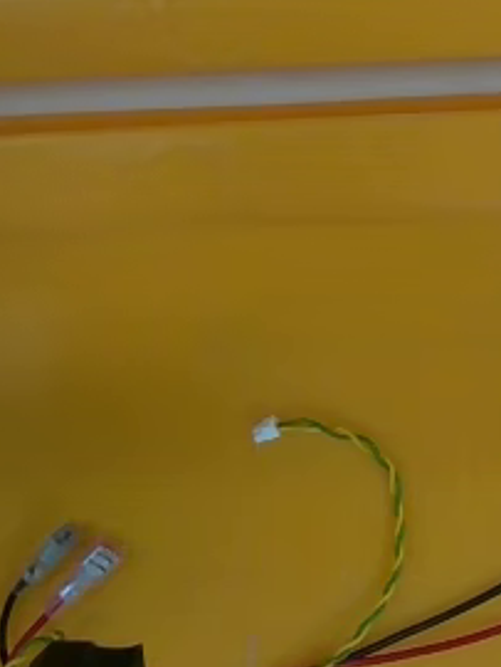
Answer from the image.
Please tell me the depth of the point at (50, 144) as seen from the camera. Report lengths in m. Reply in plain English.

The depth of the point at (50, 144) is 0.132 metres.

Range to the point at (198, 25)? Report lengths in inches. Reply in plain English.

Measured from the camera, the point at (198, 25) is 4.8 inches away.

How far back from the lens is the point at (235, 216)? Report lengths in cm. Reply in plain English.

The camera sees the point at (235, 216) at a depth of 13.3 centimetres.

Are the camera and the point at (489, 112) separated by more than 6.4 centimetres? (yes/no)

Yes

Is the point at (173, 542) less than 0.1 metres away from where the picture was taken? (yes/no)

No

